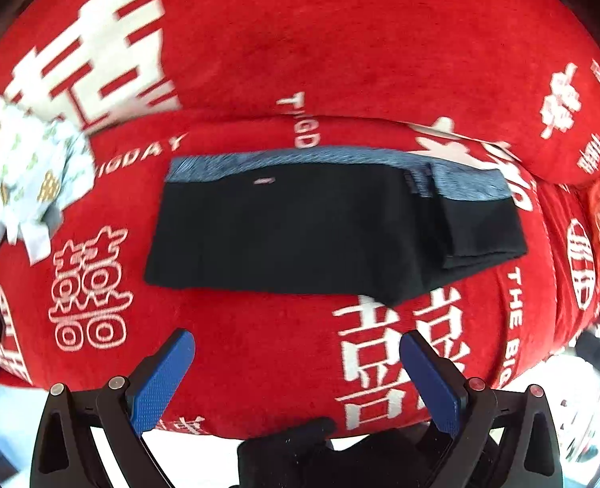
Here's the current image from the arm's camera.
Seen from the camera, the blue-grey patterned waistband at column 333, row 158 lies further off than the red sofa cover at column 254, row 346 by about 4.3 centimeters.
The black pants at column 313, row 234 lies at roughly 28.7 centimeters from the camera.
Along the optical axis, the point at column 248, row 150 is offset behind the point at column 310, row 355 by 7.1 centimeters.
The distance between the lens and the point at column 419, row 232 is 29.3 centimeters.
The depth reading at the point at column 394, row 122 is 37.4 centimeters.
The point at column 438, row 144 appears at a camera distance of 37.5 centimeters.
